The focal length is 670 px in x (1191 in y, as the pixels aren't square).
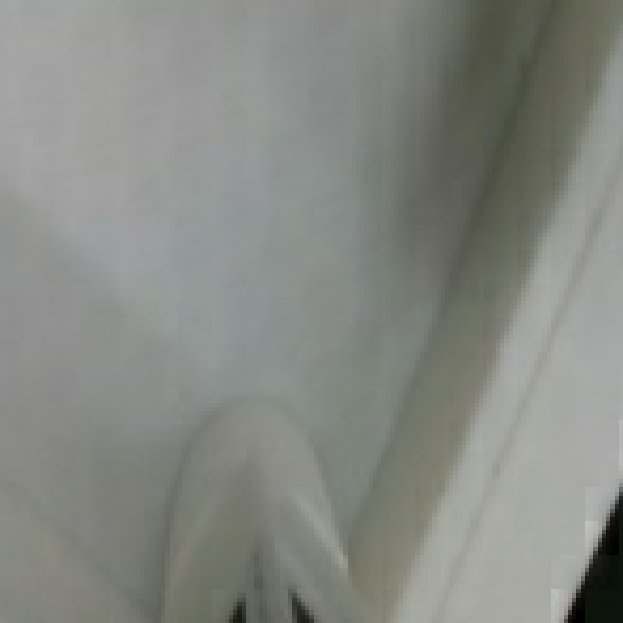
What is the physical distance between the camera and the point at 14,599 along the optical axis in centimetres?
11.0

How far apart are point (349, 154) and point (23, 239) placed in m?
0.063

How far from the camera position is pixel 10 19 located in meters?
0.120

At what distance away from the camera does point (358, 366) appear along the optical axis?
138mm

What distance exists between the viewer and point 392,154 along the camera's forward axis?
0.134 m

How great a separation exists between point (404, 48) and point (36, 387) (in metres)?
0.081

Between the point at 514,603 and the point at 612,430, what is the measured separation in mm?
24

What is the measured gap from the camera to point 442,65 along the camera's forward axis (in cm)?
13.4

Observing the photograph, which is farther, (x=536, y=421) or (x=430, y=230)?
(x=430, y=230)

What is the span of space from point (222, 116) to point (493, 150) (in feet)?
0.179

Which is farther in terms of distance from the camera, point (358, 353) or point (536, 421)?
point (358, 353)

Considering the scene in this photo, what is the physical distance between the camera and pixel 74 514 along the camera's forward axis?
13.3cm

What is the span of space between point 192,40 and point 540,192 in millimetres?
65

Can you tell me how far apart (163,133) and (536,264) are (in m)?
0.069

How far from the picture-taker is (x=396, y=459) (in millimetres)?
135

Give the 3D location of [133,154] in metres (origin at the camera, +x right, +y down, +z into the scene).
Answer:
(-0.034, -0.017, 0.126)

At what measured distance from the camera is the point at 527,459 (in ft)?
0.386

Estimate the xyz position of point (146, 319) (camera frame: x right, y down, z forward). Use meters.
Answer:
(-0.033, 0.001, 0.130)

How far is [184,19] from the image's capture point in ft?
0.410

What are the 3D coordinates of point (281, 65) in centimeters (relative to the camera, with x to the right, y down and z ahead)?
(-0.6, -2.6, 12.9)
